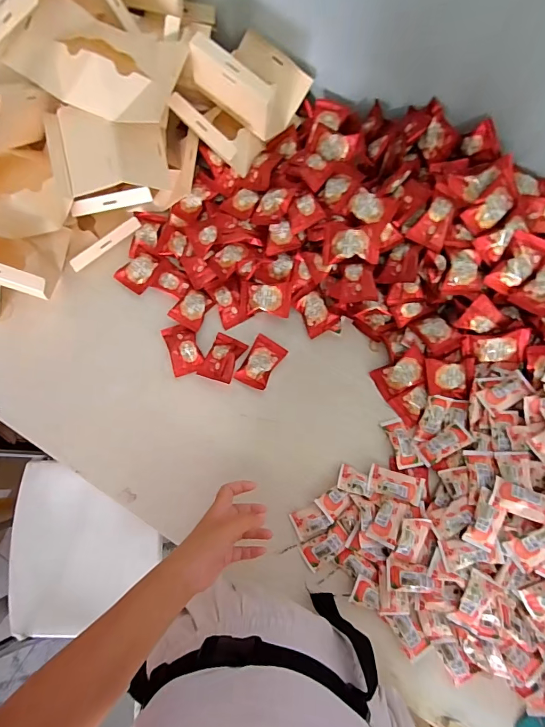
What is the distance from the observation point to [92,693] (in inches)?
10.61

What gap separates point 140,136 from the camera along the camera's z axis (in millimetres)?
553

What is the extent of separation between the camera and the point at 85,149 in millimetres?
537

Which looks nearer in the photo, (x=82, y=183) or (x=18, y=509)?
(x=82, y=183)

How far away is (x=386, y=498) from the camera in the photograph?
0.533m

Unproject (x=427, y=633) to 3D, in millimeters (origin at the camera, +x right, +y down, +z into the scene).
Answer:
(209, 367, 493)

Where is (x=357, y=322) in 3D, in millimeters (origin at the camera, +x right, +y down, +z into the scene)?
(133, -62, 621)

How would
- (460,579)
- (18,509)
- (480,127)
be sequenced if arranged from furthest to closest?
1. (18,509)
2. (480,127)
3. (460,579)

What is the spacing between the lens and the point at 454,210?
0.556m

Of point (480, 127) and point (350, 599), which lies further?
point (480, 127)

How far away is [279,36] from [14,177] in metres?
0.439

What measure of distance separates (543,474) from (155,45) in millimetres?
767

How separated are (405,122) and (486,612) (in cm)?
67.4

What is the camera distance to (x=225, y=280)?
59.7 cm

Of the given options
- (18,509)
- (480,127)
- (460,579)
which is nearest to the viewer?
(460,579)

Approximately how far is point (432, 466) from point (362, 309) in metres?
0.253

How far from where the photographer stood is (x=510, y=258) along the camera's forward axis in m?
0.560

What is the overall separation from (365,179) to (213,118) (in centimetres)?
24.9

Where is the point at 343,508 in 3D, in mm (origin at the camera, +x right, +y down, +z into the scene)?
(101, 209, 530)

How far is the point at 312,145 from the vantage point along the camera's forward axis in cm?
63.2

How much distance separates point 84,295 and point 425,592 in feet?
2.174

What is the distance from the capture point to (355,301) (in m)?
0.564
